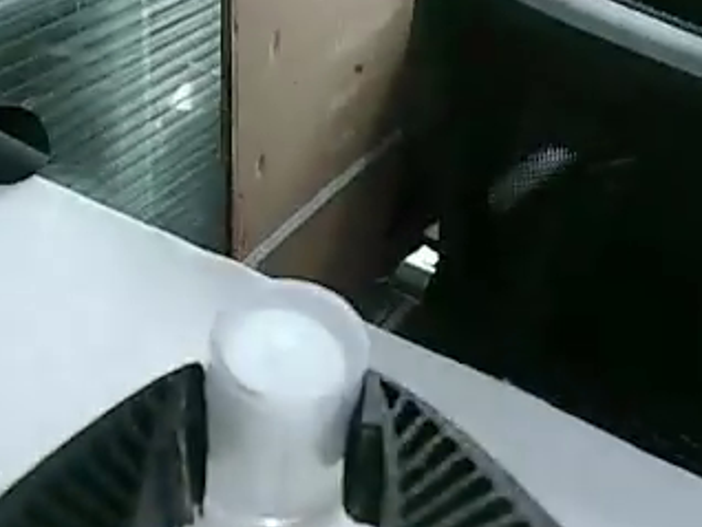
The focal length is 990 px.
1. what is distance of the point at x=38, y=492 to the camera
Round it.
4 in.
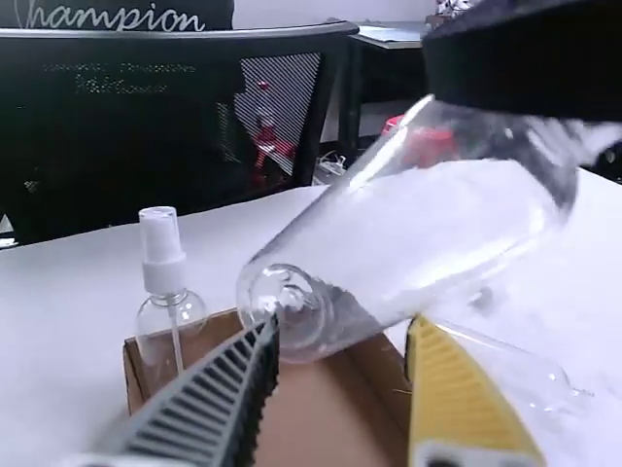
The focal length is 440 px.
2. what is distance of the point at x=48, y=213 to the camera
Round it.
23 in.
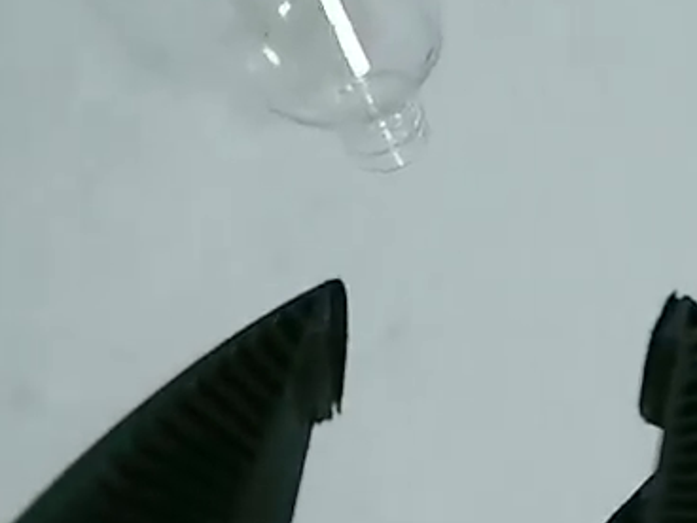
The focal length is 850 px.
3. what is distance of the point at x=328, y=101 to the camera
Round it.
8 in.
